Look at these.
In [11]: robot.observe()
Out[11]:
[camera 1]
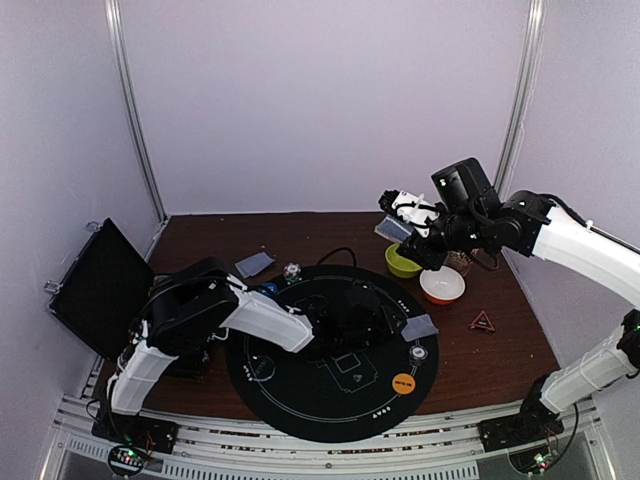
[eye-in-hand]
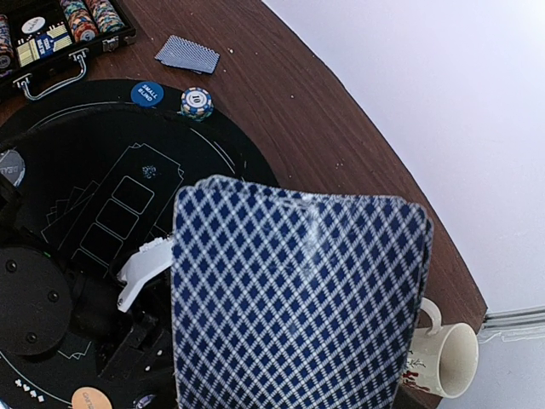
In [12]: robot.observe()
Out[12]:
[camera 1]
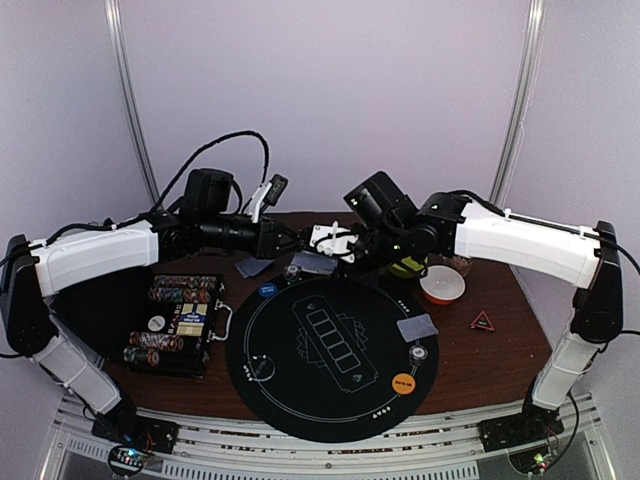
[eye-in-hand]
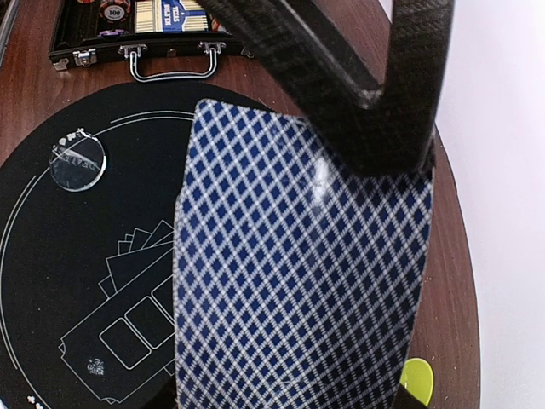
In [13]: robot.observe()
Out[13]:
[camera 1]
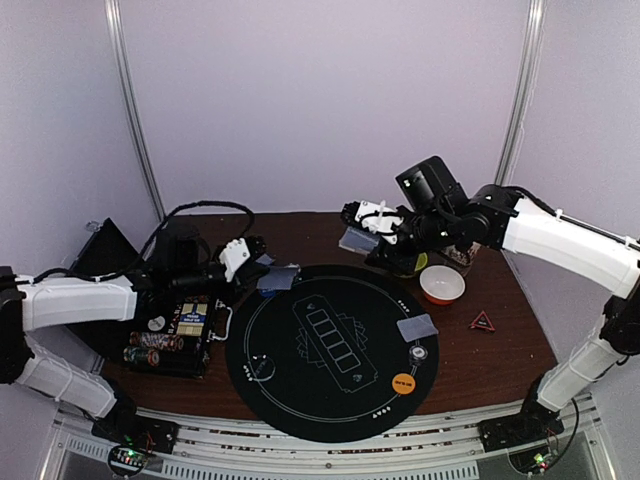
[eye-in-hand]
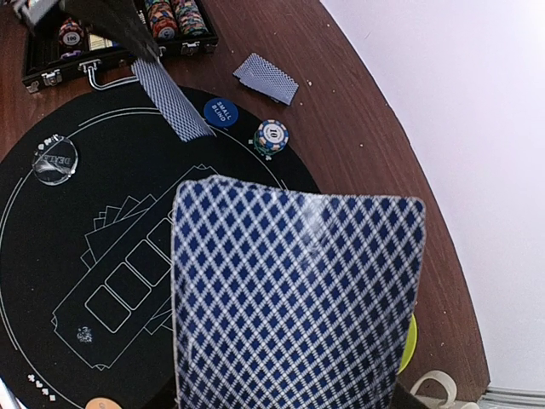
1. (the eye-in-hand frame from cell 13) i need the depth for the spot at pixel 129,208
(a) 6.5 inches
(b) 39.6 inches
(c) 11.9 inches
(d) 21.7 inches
c
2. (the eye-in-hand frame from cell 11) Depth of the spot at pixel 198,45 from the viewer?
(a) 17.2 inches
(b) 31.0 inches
a
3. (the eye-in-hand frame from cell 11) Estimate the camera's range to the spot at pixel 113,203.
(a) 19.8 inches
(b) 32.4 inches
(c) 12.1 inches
c
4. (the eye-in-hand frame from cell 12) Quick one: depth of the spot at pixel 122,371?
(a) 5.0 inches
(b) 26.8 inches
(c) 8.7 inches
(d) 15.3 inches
c
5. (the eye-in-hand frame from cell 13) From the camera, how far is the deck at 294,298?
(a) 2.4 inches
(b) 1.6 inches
a
